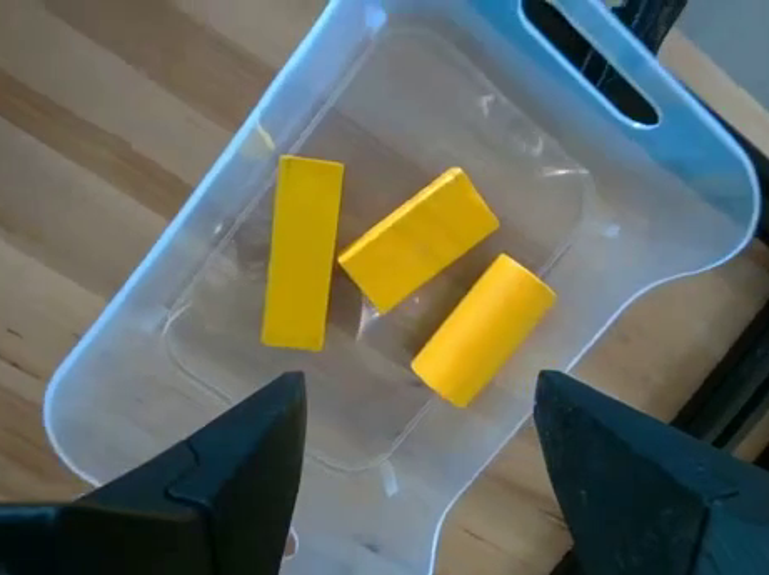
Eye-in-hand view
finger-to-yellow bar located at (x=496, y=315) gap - 11.7 centimetres
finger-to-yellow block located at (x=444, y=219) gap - 11.9 centimetres
